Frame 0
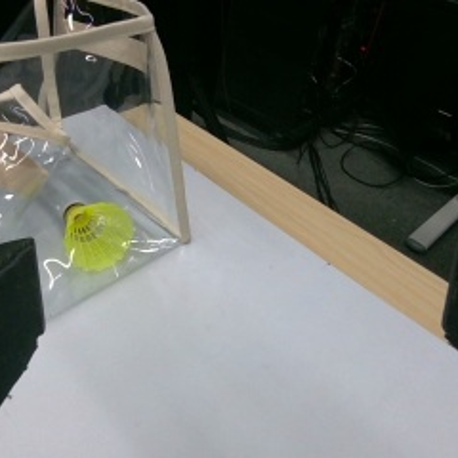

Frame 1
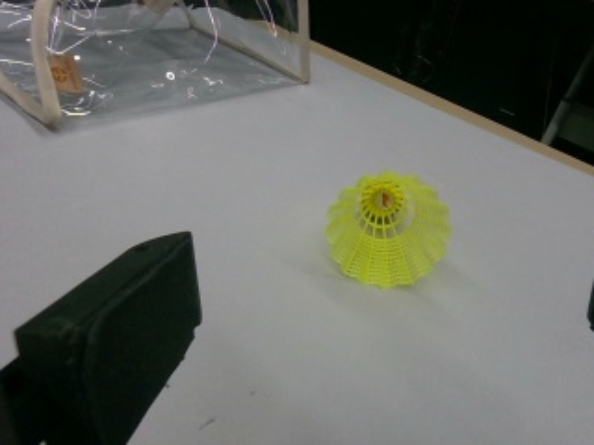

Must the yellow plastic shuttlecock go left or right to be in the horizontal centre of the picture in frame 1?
left
